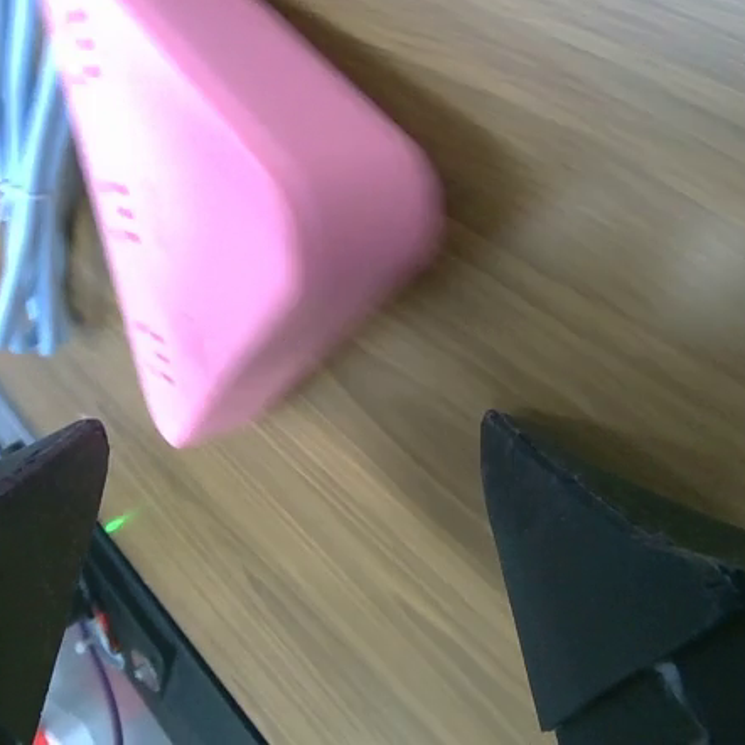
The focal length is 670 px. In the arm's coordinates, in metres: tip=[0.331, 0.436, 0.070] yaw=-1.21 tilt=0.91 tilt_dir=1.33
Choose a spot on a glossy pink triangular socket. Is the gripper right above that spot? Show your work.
Glossy pink triangular socket: at (265, 206)
Where the gripper would land: (386, 385)
Offset right in the image ≈ 0.014 m (measured in the arm's xy plane; from this camera angle, the point appears left of the landing spot)
Offset up in the image ≈ 0.055 m
Image right, in the arm's axes = (cos(yaw), sin(yaw)) = (cos(-1.21), sin(-1.21)) = (0.353, -0.936)
Image up, in the arm's axes = (-sin(yaw), cos(yaw)) = (0.936, 0.353)
Move = offset right × image right + offset up × image up = 0.014 × (0.353, -0.936) + 0.055 × (0.936, 0.353) = (0.056, 0.006) m
New position = tip + move = (0.331, 0.436) + (0.056, 0.006) = (0.387, 0.442) m
Distance to move = √(0.056² + 0.006²) = 0.056 m
Lined up (within 0.02 m)? 0.056 ≥ 0.02, so no
